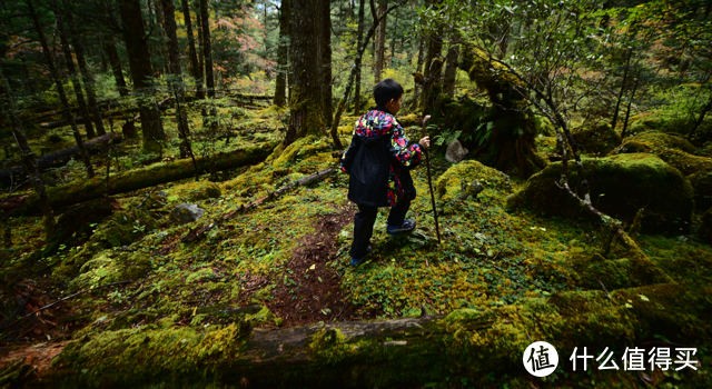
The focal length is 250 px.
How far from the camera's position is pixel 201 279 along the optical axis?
379 centimetres

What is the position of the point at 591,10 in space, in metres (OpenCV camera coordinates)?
(3.60, -2.82, 3.89)

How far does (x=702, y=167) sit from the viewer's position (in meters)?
4.39

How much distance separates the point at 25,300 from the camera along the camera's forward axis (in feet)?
10.1

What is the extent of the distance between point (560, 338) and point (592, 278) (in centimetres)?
158

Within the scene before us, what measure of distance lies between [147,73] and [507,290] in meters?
13.3

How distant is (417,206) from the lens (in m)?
5.31

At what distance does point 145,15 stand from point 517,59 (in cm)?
2401

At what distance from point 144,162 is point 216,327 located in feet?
39.1

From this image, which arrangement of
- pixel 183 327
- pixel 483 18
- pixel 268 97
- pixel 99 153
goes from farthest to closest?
pixel 268 97 → pixel 99 153 → pixel 483 18 → pixel 183 327

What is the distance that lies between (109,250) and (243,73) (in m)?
26.1

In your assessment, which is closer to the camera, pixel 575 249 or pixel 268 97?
pixel 575 249

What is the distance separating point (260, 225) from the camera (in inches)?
207

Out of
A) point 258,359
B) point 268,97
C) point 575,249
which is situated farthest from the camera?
point 268,97

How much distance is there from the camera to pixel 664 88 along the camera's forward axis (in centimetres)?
746

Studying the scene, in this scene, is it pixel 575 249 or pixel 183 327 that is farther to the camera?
pixel 575 249

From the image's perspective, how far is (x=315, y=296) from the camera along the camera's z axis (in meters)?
3.36

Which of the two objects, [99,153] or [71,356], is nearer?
[71,356]

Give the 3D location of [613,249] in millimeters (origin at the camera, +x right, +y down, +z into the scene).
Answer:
(3179, 680, 3137)

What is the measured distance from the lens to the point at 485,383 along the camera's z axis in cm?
165

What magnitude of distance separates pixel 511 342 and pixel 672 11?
8552mm

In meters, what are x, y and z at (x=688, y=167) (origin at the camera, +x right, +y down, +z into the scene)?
(5.99, -0.49, 4.59)

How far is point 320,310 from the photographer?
3.11 meters
